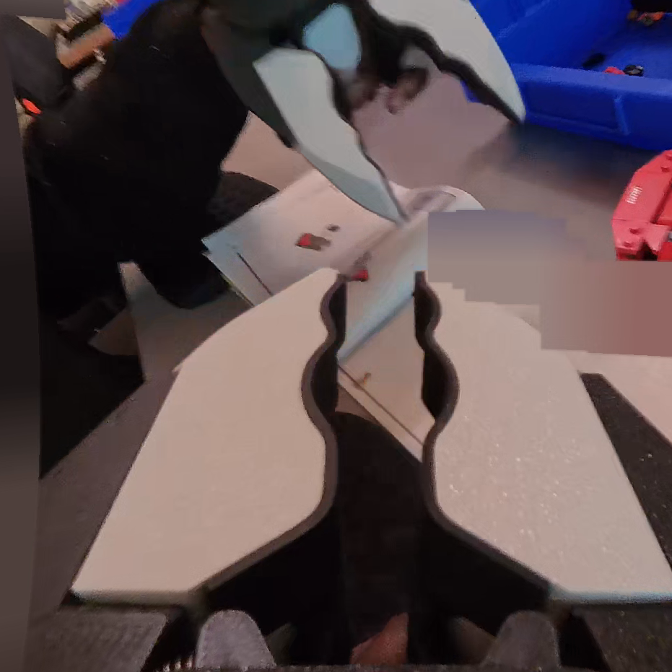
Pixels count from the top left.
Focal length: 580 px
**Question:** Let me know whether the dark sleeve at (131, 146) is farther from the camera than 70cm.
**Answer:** No.

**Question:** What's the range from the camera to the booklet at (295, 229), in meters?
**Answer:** 0.440m.

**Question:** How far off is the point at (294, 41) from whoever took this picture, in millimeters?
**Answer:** 263mm.

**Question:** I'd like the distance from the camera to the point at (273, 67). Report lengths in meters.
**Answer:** 0.253m.

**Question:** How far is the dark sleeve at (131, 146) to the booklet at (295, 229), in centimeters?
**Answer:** 12.4cm.

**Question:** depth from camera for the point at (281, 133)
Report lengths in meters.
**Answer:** 0.252m.

